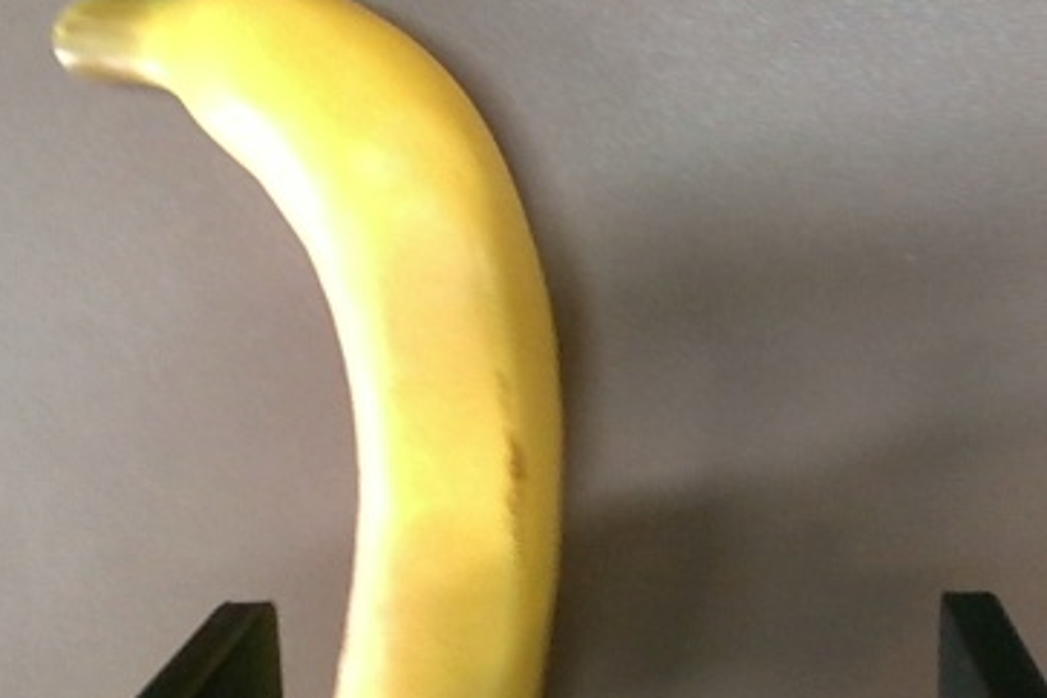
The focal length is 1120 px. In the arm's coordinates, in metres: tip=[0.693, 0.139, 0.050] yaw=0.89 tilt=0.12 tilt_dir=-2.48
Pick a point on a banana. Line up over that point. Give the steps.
Banana: at (434, 393)
Where the gripper would land: (671, 491)
Offset right in the picture ≈ -0.039 m
Offset up in the picture ≈ 0.025 m
Picture right, in the arm's axes = (cos(yaw), sin(yaw)) = (cos(0.89), sin(0.89)) = (0.629, 0.777)
Picture up, in the arm's axes = (-sin(yaw), cos(yaw)) = (-0.777, 0.629)
Move = offset right × picture right + offset up × picture up = -0.039 × (0.629, 0.777) + 0.025 × (-0.777, 0.629) = (-0.044, -0.015) m
Goal = tip + move = (0.693, 0.139) + (-0.044, -0.015) = (0.649, 0.124) m
Distance to move = √((-0.044)² + (-0.015)²) = 0.046 m
Already lined up (within 0.02 m)? 0.046 ≥ 0.02, so no
